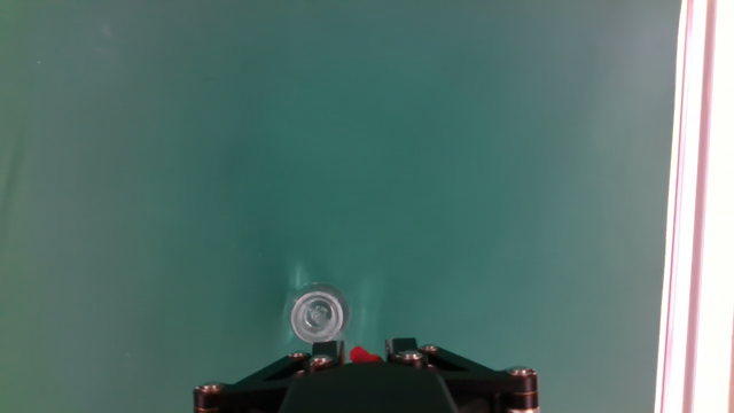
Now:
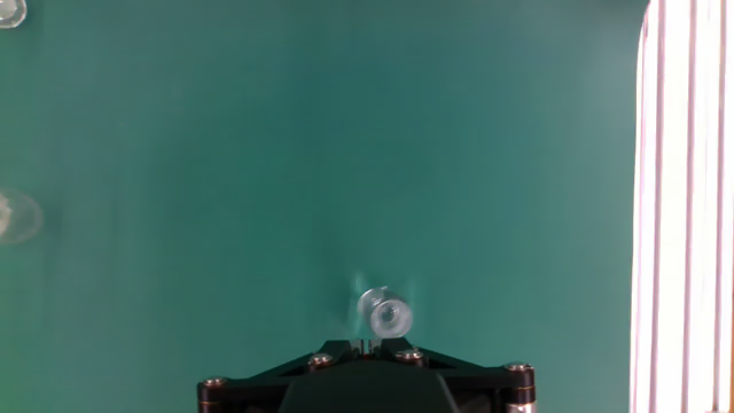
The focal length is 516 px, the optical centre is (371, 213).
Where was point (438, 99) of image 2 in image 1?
[420, 57]
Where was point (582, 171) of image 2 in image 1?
[599, 159]
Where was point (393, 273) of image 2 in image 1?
[346, 267]
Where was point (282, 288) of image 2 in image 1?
[203, 272]
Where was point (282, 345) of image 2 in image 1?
[195, 345]
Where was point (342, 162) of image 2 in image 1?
[293, 124]
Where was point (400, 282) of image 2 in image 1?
[353, 279]
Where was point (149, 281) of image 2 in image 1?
[44, 248]
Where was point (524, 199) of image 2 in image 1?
[522, 188]
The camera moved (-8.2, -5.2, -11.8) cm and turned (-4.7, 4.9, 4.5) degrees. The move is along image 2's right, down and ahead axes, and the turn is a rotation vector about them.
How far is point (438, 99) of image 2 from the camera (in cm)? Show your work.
Same point in image 1: (420, 57)
Lens distortion: small
Corrected for the turn = (420, 57) rotated by (4.7, -4.9, -4.5) degrees = (362, 8)
Shift in y = 8 - 99 = -91 px
Pixels from centre = 8 - 213 = -205 px
Depth = (focal length * move down - pixels from centre * move ahead) / shift = (516 * (-5.2) - (-205) * (-11.8)) / (-91) = (-2683.2 - 2419) / (-91) = -5102.2 / (-91) = 56.1 cm
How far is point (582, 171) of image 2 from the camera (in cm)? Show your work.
Same point in image 1: (599, 159)
Lens distortion: small
Corrected for the turn = (599, 159) rotated by (4.7, -4.9, -4.5) degrees = (544, 102)
Shift in y = 102 - 171 = -69 px
Pixels from centre = 102 - 213 = -111 px
Depth = (focal length * move down - pixels from centre * move ahead) / shift = (516 * (-5.2) - (-111) * (-11.8)) / (-69) = (-2683.2 - 1309.8) / (-69) = -3993 / (-69) = 57.9 cm
